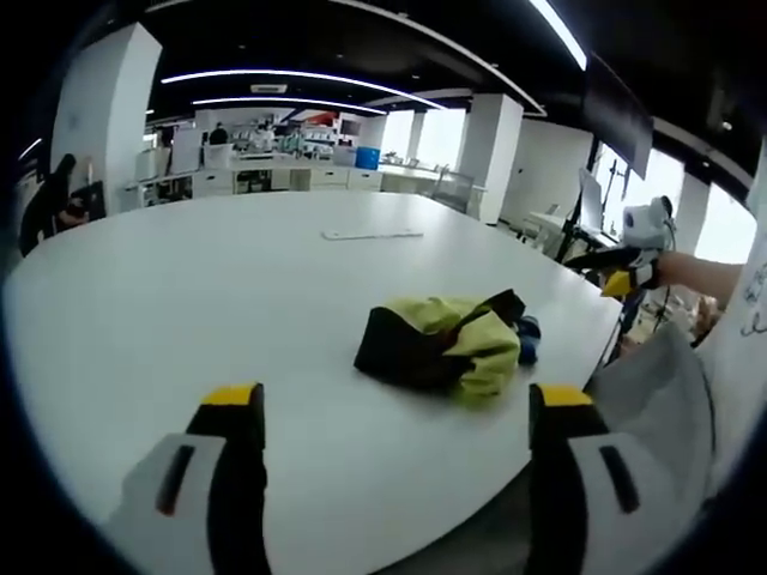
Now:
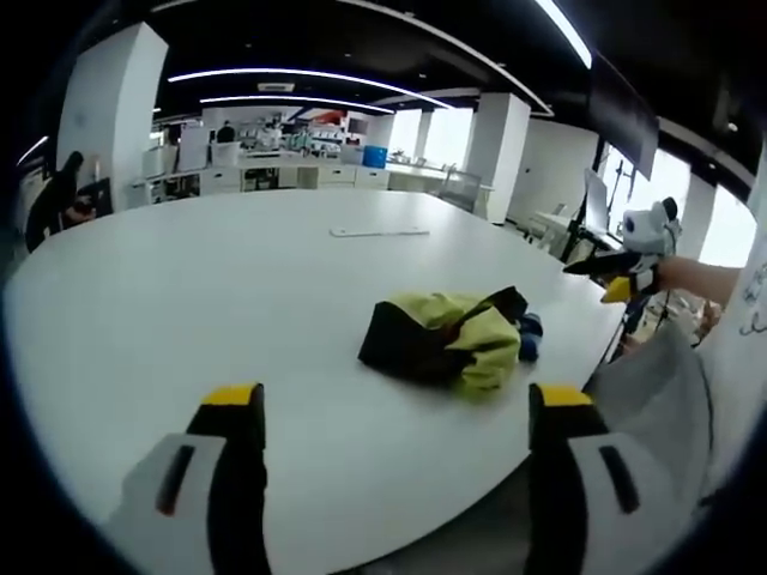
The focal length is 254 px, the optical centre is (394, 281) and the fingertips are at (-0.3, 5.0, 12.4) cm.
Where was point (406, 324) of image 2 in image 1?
[403, 329]
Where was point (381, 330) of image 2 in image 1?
[377, 336]
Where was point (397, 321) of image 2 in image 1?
[393, 327]
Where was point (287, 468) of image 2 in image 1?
[285, 471]
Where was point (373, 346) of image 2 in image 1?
[369, 353]
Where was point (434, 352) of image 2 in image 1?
[431, 359]
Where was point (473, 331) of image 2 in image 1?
[472, 336]
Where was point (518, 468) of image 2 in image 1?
[520, 474]
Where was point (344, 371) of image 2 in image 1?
[340, 379]
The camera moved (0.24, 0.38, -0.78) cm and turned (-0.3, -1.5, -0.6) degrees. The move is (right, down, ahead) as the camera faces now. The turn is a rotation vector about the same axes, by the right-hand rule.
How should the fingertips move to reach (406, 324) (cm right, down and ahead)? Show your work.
Same point in image 1: (403, 329)
Lens distortion: small
Corrected for the turn = (403, 329) rotated by (0.3, 1.5, 0.6) degrees = (409, 328)
Disparity in y = 328 - 324 = 4 px, too small to triangulate
Estimated depth ≈ 29.9 cm
Right of the camera = (x - centre x) · depth / focal length = (406 - 394) · 29.9 / 254 = 1.4 cm
Down from the camera = (y - centre y) · depth / focal length = (324 - 281) · 29.9 / 254 = 5.1 cm
From the fingertips = (right, down, depth) - fingertips = (1.4, 5.1, 29.9) - (-0.3, 5.0, 12.4) = (1.7, 0.1, 17.5) cm
If I closed now, would that point be between the fingertips? no
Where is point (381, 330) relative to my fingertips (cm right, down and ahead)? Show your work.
Same point in image 1: (377, 336)
Lens distortion: small
Corrected for the turn = (377, 336) rotated by (0.3, 1.5, 0.6) degrees = (383, 334)
Disparity in y = 334 - 330 = 4 px, too small to triangulate
Estimated depth ≈ 29.1 cm
Right of the camera = (x - centre x) · depth / focal length = (381 - 394) · 29.1 / 254 = -1.5 cm
Down from the camera = (y - centre y) · depth / focal length = (330 - 281) · 29.1 / 254 = 5.6 cm
From the fingertips = (right, down, depth) - fingertips = (-1.5, 5.6, 29.1) - (-0.3, 5.0, 12.4) = (-1.2, 0.6, 16.7) cm
If I closed now, would that point be between the fingertips? no
